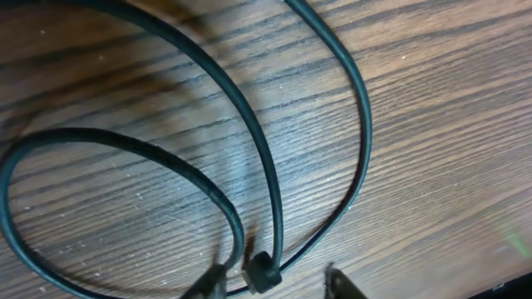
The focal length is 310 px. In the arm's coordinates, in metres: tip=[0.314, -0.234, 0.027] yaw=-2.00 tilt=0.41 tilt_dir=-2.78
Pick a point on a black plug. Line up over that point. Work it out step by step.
Black plug: pixel (261, 274)
Going straight down, the gripper lands at: (251, 199)
Error right in the picture ≈ 0.001 m
Error up in the picture ≈ -0.037 m
Picture right, in the arm's axes = (cos(yaw), sin(yaw)) = (cos(-2.00), sin(-2.00)) = (-0.416, -0.909)
Picture up, in the arm's axes = (-sin(yaw), cos(yaw)) = (0.909, -0.416)
Move = error right · picture right + error up · picture up = 0.001 · (-0.416, -0.909) + (-0.037) · (0.909, -0.416) = (-0.034, 0.014) m
Target = tip + move = (0.314, -0.234) + (-0.034, 0.014) = (0.280, -0.220) m
Length of the move = √((-0.034)² + 0.014²) = 0.037 m
Lined up before the move (within 0.02 m)? 0.037 ≥ 0.02, so no
